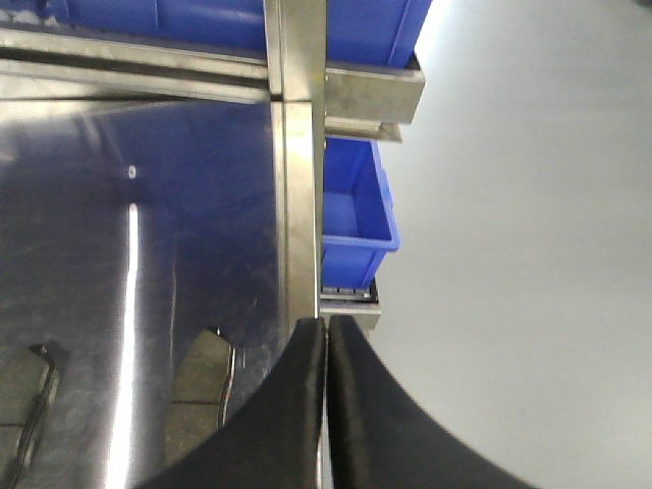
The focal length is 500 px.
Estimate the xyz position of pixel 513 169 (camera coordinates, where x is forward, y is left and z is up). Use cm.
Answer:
(175.5, -64.2, 20.2)

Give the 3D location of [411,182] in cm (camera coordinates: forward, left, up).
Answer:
(168.7, -27.8, 15.1)

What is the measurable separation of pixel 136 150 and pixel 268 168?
13.6 centimetres

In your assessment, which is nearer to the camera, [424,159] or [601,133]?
[424,159]

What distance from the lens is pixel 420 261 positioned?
145.4cm

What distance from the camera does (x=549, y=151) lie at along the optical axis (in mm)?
1828

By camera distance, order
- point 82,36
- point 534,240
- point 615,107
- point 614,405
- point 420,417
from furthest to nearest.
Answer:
point 615,107 > point 534,240 > point 614,405 > point 82,36 > point 420,417

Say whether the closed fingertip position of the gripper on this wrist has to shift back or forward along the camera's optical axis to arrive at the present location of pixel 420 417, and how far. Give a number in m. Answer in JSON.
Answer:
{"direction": "back", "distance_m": 0.043}

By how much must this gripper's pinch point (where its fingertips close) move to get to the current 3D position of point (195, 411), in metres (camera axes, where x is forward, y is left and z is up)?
(0.201, 0.084, -0.086)

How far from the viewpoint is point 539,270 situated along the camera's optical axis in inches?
57.17

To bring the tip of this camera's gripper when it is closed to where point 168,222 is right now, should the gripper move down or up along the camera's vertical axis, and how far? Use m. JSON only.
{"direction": "up", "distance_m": 0.035}

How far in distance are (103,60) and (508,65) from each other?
2014mm

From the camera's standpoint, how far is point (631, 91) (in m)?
2.120

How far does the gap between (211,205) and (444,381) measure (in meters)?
0.926

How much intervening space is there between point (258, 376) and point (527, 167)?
162.2cm

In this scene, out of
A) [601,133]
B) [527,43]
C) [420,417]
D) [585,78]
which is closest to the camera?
[420,417]

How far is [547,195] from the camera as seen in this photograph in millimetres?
1673

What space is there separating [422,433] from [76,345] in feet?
1.158

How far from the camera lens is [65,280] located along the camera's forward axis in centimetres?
40.1

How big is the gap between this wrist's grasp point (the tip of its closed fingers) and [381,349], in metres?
1.184

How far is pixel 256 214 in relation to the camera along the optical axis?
45.7 cm

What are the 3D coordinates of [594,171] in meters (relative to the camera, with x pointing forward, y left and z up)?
(1.760, -0.917, 0.194)

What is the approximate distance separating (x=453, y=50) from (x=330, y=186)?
1.290 meters

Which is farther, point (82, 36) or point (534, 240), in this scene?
point (534, 240)

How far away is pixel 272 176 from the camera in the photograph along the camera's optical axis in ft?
1.620

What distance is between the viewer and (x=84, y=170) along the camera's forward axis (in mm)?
489

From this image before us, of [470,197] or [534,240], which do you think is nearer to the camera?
[534,240]
